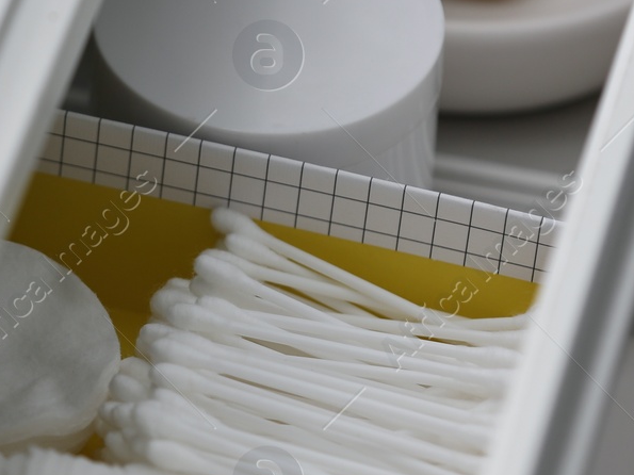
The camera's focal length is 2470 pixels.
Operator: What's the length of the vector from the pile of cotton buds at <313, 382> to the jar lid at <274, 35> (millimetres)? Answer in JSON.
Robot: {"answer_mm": 106}
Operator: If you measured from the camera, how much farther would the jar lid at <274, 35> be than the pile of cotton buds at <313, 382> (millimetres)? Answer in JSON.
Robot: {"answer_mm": 75}
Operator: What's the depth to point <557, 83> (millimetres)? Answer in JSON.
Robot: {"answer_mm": 606}
